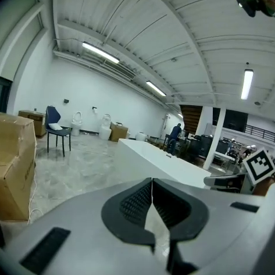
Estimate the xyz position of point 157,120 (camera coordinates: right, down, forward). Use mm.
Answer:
(1383, -1208, 5835)

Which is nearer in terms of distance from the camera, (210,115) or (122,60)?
(122,60)

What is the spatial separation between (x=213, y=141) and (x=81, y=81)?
19.178 feet

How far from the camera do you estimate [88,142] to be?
2649 millimetres

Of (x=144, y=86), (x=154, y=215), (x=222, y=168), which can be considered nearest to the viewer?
(x=154, y=215)

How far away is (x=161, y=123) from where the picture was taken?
610.0 centimetres

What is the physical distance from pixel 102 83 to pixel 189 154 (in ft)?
15.751

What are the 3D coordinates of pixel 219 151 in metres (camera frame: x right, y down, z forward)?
(3.419, 0.617, 2.735)

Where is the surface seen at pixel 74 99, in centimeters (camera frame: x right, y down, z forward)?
(-253.0, -148.9, 302.1)

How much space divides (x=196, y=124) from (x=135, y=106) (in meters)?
3.738

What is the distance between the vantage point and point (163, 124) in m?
6.188

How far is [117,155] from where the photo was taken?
1579 millimetres

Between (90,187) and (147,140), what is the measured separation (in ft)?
14.672

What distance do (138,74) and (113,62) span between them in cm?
112.0

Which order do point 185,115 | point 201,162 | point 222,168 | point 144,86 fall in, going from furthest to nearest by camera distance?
point 185,115 > point 144,86 > point 201,162 > point 222,168

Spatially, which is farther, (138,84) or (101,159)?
(138,84)

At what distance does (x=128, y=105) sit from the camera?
4401 mm

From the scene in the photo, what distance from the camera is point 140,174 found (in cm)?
104.1

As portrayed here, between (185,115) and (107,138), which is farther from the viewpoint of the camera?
(185,115)

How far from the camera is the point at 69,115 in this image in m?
3.071

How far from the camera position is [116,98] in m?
3.965

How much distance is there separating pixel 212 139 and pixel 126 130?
3.866 meters

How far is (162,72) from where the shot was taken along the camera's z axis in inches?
103.31
